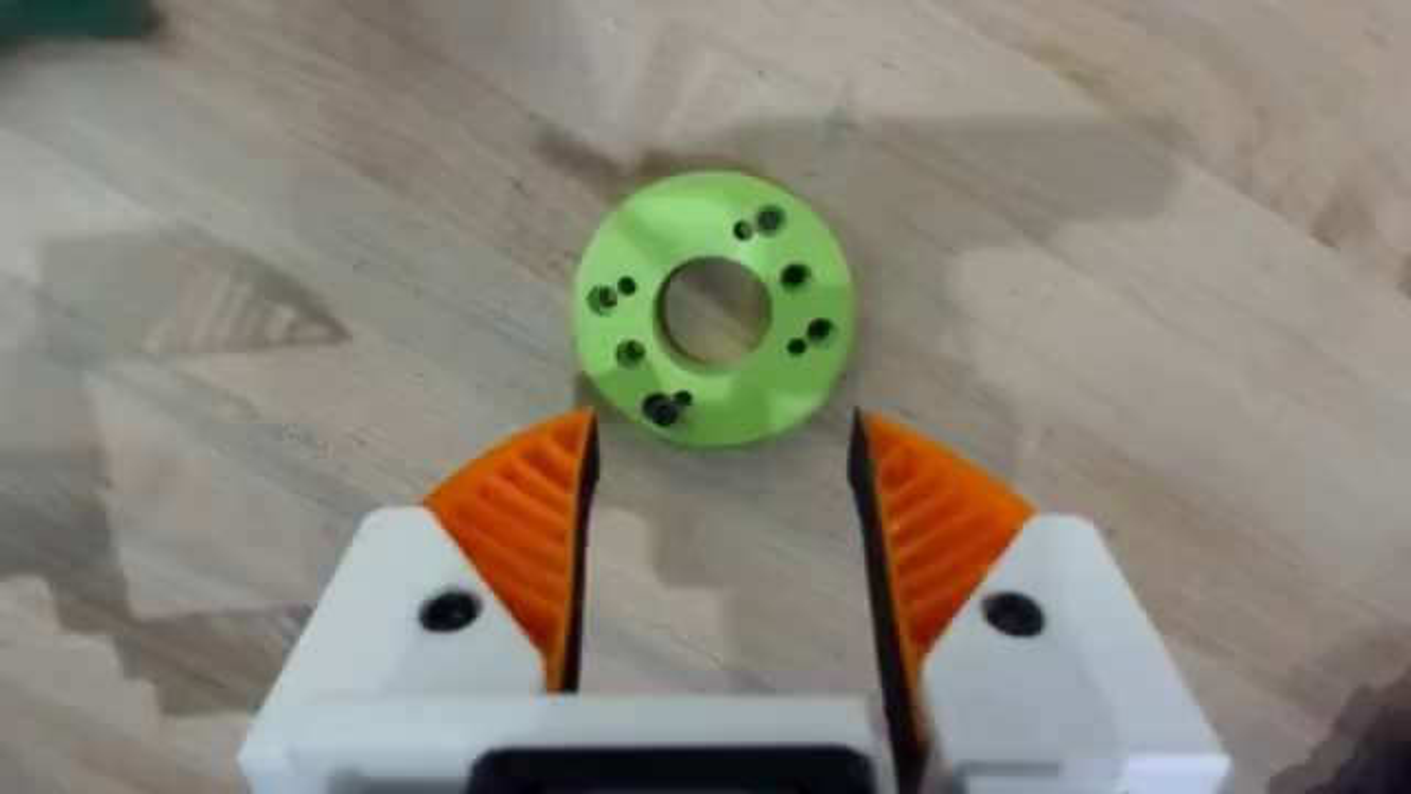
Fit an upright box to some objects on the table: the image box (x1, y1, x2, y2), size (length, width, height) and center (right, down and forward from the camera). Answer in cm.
green plastic ring: [573, 172, 855, 448]; [8.9, 8.7, 2.0]; [0.3, -2.9, 26.9] cm

